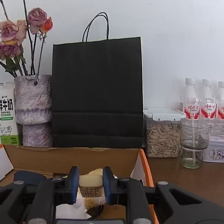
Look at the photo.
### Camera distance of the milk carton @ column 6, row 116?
approximately 51.9 cm

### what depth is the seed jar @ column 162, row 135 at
approximately 46.2 cm

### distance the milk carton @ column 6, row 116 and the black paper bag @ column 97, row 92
approximately 32.1 cm

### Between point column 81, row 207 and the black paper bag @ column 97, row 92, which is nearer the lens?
point column 81, row 207

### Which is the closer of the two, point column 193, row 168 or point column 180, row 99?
point column 193, row 168

